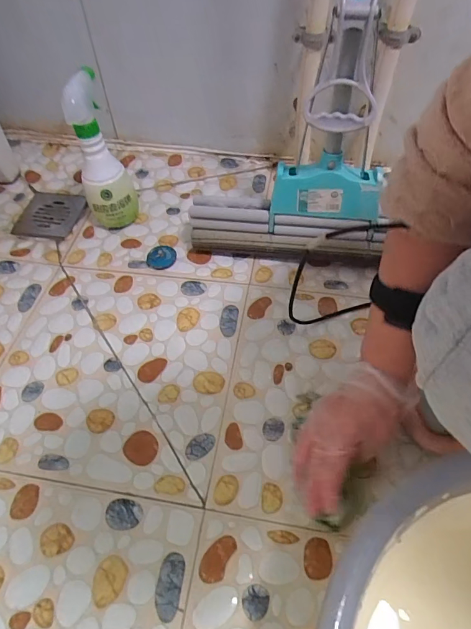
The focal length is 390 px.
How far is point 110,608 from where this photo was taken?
349 millimetres

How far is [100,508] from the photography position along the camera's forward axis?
396 mm

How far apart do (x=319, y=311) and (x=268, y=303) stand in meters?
0.071

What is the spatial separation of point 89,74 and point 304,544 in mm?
608

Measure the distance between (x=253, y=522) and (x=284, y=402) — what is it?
0.434 ft

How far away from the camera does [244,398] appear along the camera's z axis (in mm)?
463

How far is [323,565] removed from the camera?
1.192 feet

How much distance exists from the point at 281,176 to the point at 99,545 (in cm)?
46.3

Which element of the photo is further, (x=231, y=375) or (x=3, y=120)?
(x=3, y=120)

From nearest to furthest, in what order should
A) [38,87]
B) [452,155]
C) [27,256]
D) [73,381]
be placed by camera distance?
1. [452,155]
2. [73,381]
3. [27,256]
4. [38,87]

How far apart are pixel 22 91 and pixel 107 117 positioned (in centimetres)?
15.8

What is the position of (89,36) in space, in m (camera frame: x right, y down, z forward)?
(-0.232, -0.442, 0.615)

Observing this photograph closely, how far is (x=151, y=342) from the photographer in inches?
20.18

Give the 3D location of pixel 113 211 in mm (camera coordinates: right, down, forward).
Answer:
(-191, -161, 603)

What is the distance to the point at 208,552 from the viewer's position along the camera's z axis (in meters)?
0.372

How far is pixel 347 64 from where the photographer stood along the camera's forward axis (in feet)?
1.302

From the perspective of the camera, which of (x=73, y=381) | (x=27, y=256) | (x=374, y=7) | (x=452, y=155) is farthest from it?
(x=27, y=256)

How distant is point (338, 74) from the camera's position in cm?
40.5

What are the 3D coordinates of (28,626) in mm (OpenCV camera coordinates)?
(-183, 276, 343)

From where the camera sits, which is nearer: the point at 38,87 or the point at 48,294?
the point at 48,294

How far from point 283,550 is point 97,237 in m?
0.518

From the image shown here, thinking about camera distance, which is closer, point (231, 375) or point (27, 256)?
point (231, 375)

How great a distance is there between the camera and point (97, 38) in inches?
24.36
